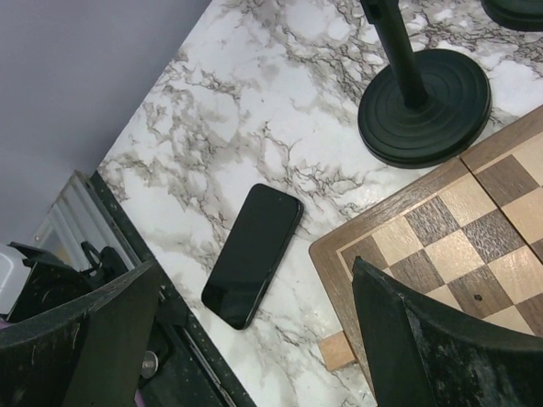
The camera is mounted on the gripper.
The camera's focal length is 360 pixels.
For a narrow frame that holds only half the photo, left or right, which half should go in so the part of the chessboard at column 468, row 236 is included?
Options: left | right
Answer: right
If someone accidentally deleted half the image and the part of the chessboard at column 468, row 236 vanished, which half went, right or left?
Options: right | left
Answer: right
